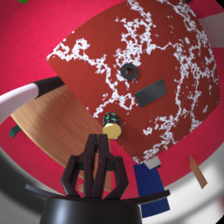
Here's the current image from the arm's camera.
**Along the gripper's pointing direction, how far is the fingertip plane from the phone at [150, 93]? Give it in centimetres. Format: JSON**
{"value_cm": 30.3}

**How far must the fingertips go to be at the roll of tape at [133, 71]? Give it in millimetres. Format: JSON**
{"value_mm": 330}

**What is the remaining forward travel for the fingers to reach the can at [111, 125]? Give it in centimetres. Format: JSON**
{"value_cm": 20.4}

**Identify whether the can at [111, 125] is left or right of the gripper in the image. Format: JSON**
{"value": "right"}

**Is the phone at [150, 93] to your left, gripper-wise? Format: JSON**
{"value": false}

